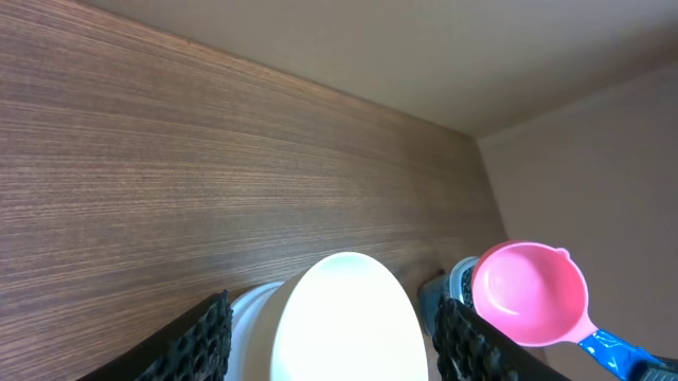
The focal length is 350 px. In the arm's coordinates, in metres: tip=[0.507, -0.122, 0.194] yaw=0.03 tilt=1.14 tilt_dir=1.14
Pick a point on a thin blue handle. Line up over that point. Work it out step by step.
Thin blue handle: pixel (620, 356)
Where the gripper would land: (118, 346)
Offset right in the image ≈ 0.243 m
Offset up in the image ≈ -0.003 m
Image right, in the arm's axes = (cos(yaw), sin(yaw)) = (cos(0.03), sin(0.03)) = (1.000, 0.030)
Image up, in the arm's axes = (-sin(yaw), cos(yaw)) = (-0.030, 1.000)
Move = offset right * image right + offset up * image up = 0.243 * (1.000, 0.030) + (-0.003) * (-0.030, 1.000) = (0.243, 0.004) m
Goal = tip + move = (0.507, -0.122) + (0.243, 0.004) = (0.750, -0.118) m
Distance to move = sqrt(0.243^2 + 0.004^2) = 0.243 m
Lined up before the move (within 0.02 m)? 0.243 >= 0.02, so no
